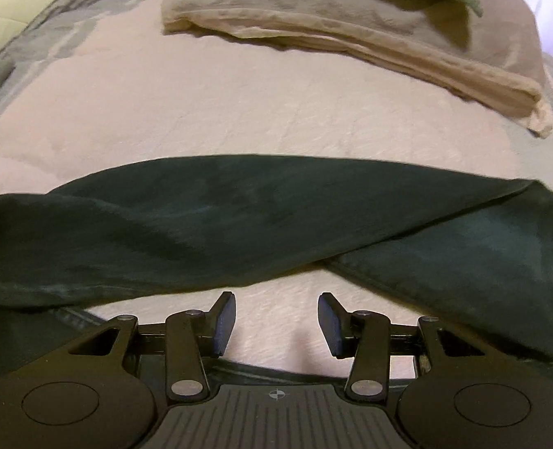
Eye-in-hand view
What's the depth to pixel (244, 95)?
34.9 centimetres
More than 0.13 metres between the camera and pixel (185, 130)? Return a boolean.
true
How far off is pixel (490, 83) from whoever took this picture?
33.4 centimetres
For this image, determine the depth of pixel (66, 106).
34.4 centimetres
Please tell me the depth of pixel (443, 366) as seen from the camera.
6.0 centimetres
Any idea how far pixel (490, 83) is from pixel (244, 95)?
36.8 centimetres
